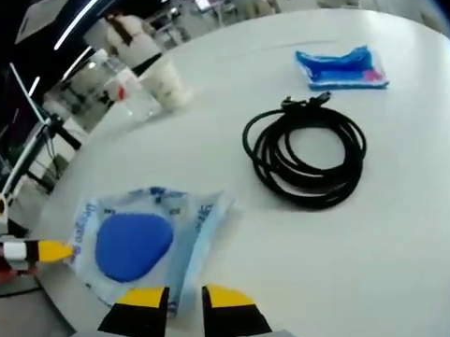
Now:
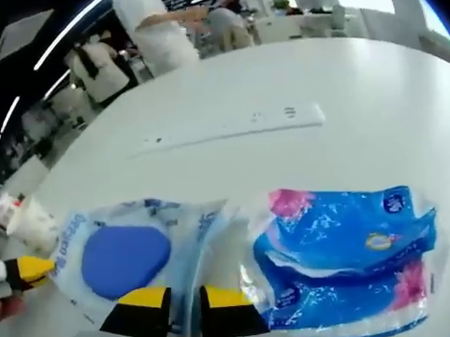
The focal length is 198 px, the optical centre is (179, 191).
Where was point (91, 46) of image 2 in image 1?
[123, 17]
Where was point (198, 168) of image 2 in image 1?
[273, 55]
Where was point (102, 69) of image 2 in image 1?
[136, 37]
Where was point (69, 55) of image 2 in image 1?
[93, 30]
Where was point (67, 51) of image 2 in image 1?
[88, 29]
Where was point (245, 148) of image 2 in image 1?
[296, 48]
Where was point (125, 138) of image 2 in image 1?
[203, 59]
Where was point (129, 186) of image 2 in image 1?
[228, 68]
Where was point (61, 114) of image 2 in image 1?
[84, 90]
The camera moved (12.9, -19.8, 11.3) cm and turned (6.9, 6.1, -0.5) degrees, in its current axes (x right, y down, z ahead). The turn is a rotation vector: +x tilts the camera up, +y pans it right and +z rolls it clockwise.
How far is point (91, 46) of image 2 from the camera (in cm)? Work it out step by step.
In image 1: (123, 17)
Lens distortion: too large to triangulate
Estimated depth ≈ 133.7 cm
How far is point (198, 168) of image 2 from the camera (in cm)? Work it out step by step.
In image 1: (273, 55)
Lens distortion: too large to triangulate
Estimated depth ≈ 21.8 cm
